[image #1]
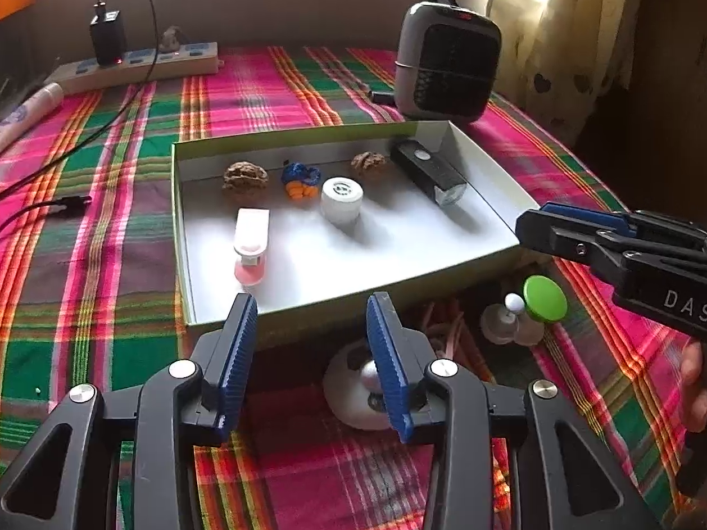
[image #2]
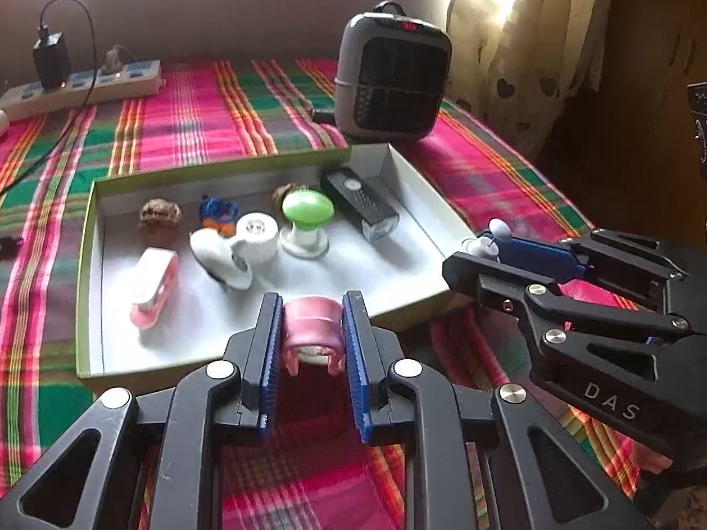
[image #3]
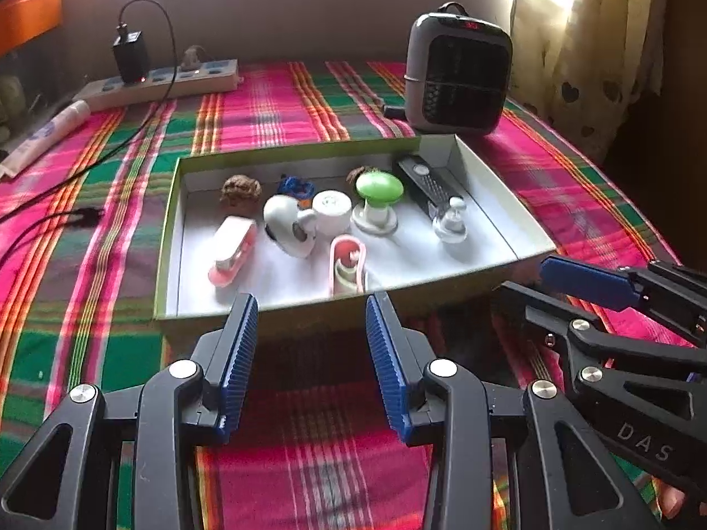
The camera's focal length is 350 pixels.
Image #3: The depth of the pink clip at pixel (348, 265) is 20cm.
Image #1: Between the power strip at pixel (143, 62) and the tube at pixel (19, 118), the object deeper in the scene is the power strip.
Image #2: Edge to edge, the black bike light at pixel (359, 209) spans 3cm.
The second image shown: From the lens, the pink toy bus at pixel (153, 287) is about 17cm away.
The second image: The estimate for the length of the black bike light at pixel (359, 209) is 7cm.
